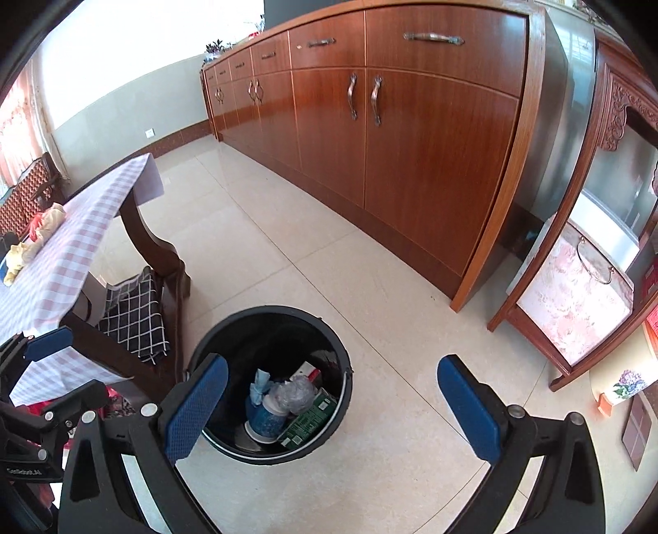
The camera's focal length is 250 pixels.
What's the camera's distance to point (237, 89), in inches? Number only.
42.0
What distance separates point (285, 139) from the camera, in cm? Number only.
96.2
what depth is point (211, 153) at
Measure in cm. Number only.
167.4
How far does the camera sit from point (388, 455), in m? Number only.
0.430
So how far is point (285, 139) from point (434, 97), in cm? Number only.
75.5
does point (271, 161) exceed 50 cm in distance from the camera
Yes
